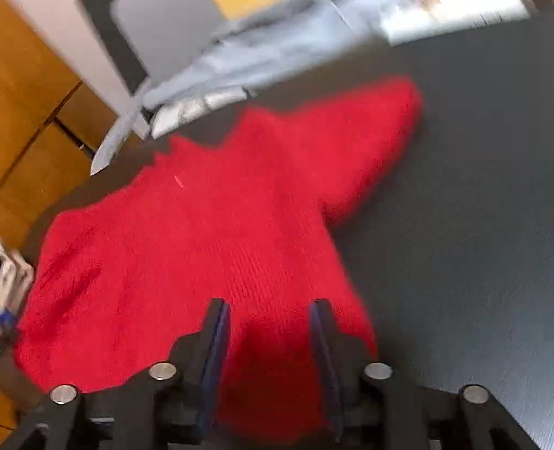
What's the camera depth reading for the spot at (x=444, y=229)? Use centimetres.
=> 21.6 centimetres.
How far from the camera would you say the spot at (x=102, y=69) is? Use centimetres.
=> 128.6 centimetres.
Camera-to-spot at (x=182, y=412) range? Use centimetres.
=> 7.3 centimetres.
I want to know how far the spot at (x=489, y=135) is from the camera. Use centimetres.
=> 23.8 centimetres.
in the picture how much farther away the spot at (x=215, y=26) is than the spot at (x=199, y=363)
Use centimetres.
=> 79.9 centimetres.
What's the depth to the spot at (x=85, y=200)? Use centimetres.
=> 66.4 centimetres.
How far does the spot at (x=215, y=26) sit from the spot at (x=444, y=229)? Use centimetres.
=> 96.0 centimetres.
Estimate, in the real 3D scene, the distance from the spot at (x=102, y=69) to the spot at (x=199, y=363). Use centimetres.
=> 163.0 centimetres.
